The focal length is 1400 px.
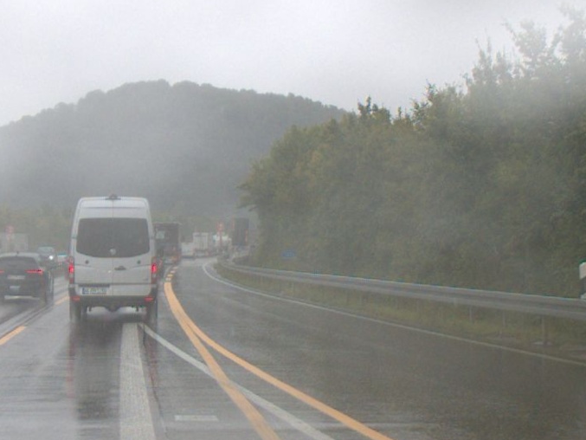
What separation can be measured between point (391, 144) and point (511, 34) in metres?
16.9

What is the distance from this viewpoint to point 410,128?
48460 millimetres

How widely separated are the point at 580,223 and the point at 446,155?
11826mm

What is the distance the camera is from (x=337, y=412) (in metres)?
13.5

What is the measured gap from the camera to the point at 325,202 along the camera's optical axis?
6542 cm

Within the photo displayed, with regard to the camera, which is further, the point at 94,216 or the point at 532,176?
the point at 532,176

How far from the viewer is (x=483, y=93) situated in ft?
137

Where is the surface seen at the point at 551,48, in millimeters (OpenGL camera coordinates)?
(6633, 4223, -37064)

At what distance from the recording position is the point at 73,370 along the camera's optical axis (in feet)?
96.8

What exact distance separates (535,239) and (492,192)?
456 centimetres

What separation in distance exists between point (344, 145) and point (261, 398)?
46.0 metres

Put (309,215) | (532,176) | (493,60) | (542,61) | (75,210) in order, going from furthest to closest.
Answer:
(309,215) → (493,60) → (542,61) → (532,176) → (75,210)

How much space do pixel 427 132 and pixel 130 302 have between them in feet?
57.1

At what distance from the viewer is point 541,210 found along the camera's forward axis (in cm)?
3483

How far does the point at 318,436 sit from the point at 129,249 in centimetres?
1847

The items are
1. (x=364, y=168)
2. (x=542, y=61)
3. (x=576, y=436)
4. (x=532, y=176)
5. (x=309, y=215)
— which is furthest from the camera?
(x=309, y=215)

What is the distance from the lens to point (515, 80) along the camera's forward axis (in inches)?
1402

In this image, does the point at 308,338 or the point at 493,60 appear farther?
the point at 308,338

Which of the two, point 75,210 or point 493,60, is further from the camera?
point 493,60

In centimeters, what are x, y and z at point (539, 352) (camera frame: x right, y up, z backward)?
(379, -195, -2212)

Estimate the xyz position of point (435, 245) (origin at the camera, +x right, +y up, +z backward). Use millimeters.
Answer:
(4462, -773, -44658)

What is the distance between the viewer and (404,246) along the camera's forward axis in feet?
159

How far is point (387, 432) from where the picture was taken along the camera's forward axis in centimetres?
1206
